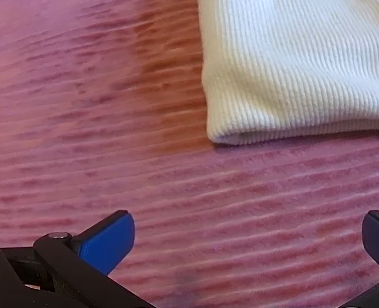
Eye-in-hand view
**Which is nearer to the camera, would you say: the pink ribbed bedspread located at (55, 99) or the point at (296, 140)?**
the point at (296, 140)

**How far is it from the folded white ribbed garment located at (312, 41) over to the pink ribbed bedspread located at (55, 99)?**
0.223 m

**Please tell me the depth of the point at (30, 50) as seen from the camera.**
0.343 m

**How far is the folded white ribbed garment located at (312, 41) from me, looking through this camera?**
0.235 m

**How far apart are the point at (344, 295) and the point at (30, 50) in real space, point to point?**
0.363 m

